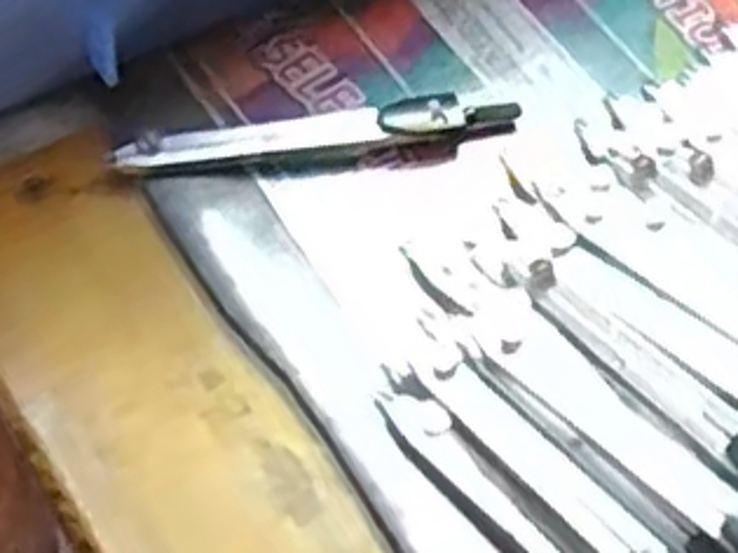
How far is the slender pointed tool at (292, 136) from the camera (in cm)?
35.9
